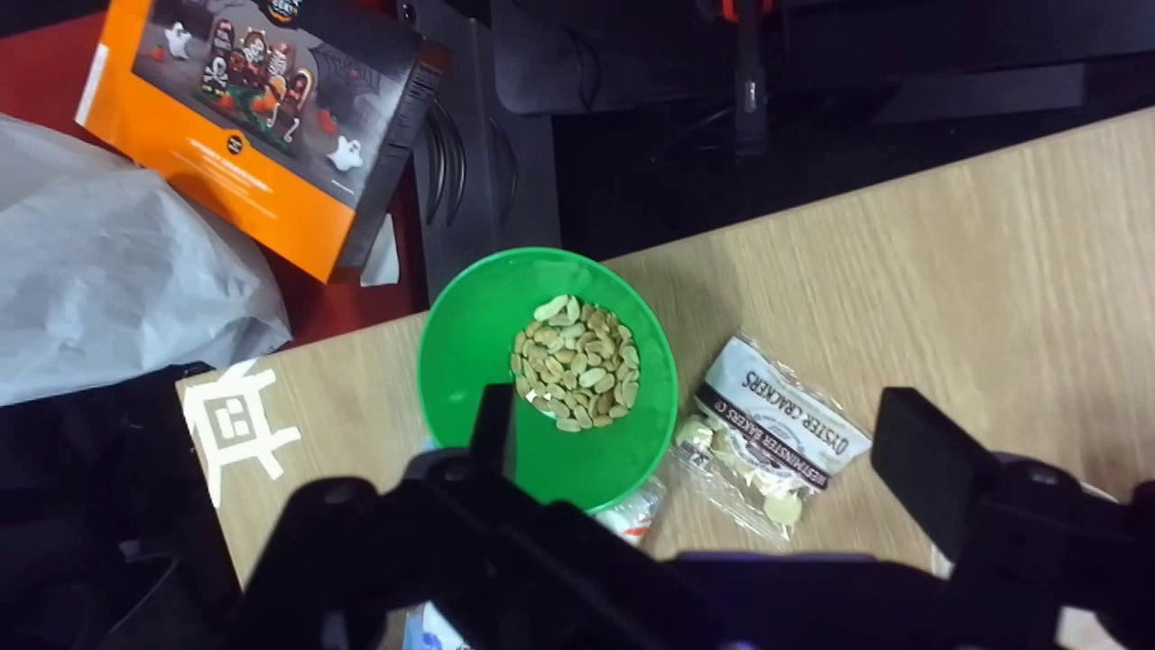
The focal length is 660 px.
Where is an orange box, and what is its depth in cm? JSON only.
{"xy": [258, 97], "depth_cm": 67.2}
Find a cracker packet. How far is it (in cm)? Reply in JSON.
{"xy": [768, 439], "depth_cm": 41.0}
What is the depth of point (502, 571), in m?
0.095
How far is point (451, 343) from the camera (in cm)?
42.8
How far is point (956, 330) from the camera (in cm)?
37.8
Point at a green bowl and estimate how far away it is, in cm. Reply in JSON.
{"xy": [583, 468], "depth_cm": 42.6}
